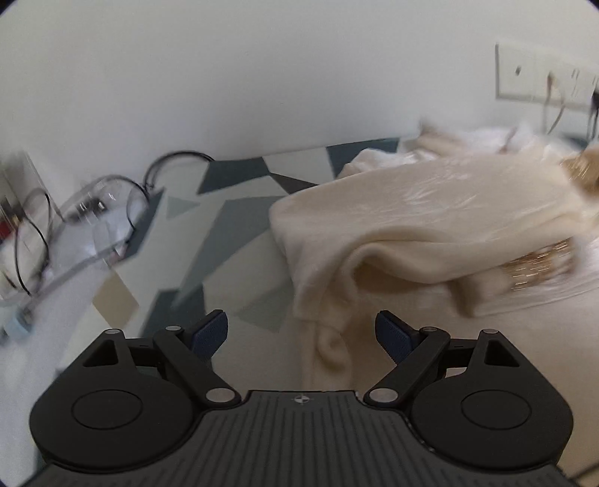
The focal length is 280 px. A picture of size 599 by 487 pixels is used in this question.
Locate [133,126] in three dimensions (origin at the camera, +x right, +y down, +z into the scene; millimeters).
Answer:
(-286, -209, 379)

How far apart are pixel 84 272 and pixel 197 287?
20.3 centimetres

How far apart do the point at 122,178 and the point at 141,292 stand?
1.006 feet

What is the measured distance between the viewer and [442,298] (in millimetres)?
166

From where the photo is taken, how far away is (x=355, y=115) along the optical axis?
1.239 feet

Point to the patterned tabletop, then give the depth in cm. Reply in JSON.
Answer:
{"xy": [224, 209], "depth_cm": 33.7}

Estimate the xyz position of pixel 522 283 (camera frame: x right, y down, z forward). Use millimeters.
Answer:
(165, 25, 160)

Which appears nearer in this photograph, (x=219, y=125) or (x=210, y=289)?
(x=210, y=289)

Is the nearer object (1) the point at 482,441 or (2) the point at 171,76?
(1) the point at 482,441

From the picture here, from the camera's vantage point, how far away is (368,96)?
1.166 ft

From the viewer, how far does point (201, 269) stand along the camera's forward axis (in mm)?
266

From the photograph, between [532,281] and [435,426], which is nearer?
[435,426]

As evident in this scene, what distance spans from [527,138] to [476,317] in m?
0.283

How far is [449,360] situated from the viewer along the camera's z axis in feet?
0.281

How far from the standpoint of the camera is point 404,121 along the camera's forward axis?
0.378m

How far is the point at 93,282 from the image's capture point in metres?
0.279

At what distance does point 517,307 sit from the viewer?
14.9 cm

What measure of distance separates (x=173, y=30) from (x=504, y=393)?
47.9 cm
